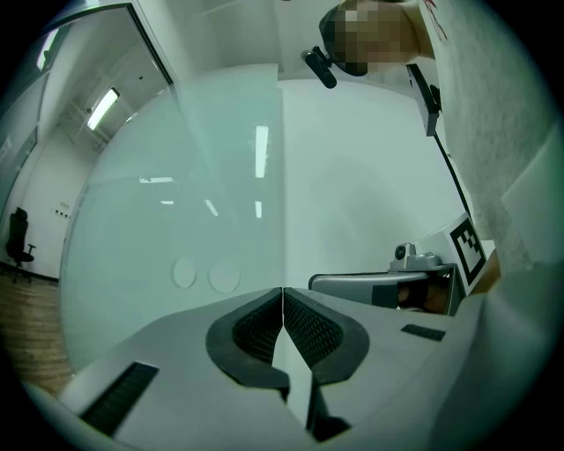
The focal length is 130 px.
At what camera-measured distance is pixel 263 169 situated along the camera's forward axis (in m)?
0.46

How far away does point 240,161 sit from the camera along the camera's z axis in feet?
1.54

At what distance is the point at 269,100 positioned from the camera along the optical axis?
62.0cm

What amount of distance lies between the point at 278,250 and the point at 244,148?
430 millimetres

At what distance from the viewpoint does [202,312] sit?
0.06 meters

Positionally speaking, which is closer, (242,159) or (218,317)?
(218,317)

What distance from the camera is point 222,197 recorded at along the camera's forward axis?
1.402 feet

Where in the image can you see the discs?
(226, 276)

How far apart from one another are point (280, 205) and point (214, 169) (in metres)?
0.30

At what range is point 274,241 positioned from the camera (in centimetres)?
38.5

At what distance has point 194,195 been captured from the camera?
43.0 cm

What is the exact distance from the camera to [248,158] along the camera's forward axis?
18.72 inches

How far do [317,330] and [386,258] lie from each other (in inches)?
14.77

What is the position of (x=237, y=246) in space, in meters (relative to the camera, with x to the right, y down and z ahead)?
(-0.134, 0.066, 0.384)

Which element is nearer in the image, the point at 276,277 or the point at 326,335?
the point at 326,335

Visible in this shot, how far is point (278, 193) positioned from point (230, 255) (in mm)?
246

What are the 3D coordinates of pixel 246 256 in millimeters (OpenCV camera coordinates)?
(-106, 96, 376)

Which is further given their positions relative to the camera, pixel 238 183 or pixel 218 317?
pixel 238 183
